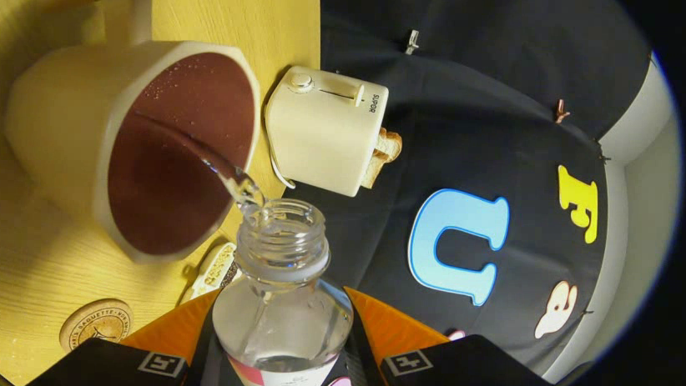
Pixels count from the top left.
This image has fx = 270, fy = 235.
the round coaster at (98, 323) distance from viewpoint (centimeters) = 13.5
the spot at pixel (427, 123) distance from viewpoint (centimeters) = 84.9
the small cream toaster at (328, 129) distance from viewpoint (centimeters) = 34.8
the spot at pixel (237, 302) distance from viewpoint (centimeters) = 10.2
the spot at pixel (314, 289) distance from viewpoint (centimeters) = 10.6
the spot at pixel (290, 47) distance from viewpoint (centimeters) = 40.1
